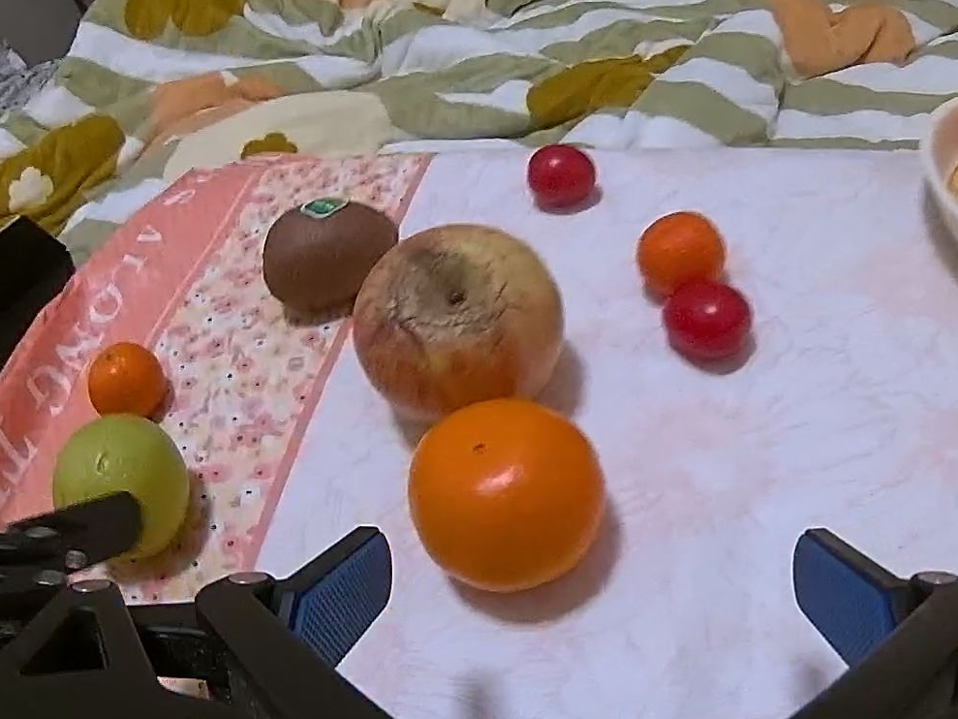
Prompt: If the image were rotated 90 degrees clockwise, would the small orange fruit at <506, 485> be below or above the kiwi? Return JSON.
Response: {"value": "below"}

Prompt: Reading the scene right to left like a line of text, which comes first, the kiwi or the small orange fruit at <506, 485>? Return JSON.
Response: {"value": "the small orange fruit"}

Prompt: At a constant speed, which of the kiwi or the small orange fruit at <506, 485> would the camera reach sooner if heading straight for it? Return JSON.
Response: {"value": "the small orange fruit"}

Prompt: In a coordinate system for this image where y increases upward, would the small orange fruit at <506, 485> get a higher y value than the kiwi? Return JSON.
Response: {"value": "no"}

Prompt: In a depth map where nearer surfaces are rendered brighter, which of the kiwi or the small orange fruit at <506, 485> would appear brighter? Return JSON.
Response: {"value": "the small orange fruit"}

